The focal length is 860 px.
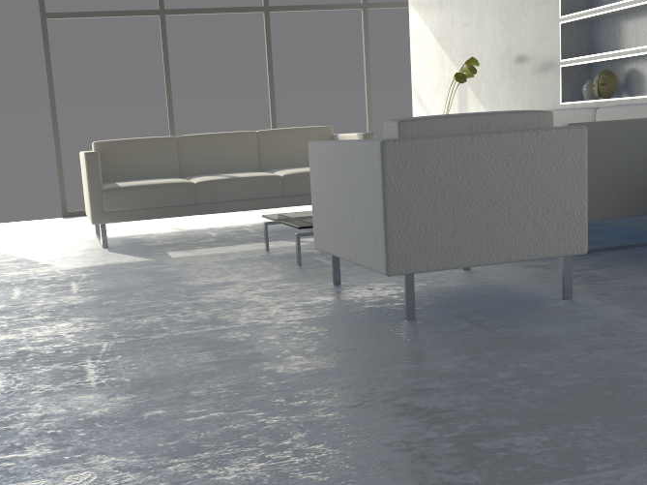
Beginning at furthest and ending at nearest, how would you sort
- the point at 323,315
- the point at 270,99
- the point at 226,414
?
the point at 270,99, the point at 323,315, the point at 226,414

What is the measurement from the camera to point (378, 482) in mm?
1561

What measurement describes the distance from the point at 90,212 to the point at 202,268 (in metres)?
1.33

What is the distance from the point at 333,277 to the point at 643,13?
2586 millimetres

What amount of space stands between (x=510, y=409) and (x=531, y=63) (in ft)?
13.4

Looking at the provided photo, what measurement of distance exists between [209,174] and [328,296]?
2738 mm

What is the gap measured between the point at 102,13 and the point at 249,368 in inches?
233

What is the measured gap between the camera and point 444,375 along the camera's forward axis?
2.21 m

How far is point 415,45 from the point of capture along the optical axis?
7.24m

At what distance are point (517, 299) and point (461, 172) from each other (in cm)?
55

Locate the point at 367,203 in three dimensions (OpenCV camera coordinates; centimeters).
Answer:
(15, -13, 291)

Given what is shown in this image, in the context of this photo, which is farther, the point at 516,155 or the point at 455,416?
the point at 516,155

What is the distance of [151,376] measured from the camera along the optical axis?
7.69ft

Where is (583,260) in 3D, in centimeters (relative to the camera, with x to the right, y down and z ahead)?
(113, 8, 380)

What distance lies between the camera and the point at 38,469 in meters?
1.70

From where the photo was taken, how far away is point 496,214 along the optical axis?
9.48 ft

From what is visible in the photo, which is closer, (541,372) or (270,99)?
(541,372)

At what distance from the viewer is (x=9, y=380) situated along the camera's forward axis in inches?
93.3

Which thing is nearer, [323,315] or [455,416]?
[455,416]

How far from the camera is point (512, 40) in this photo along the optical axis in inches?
229

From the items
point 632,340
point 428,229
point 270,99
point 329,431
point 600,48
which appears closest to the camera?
point 329,431

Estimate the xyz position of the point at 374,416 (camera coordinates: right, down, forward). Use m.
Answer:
(0.12, 0.39, 1.92)

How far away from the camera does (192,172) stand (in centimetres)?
596
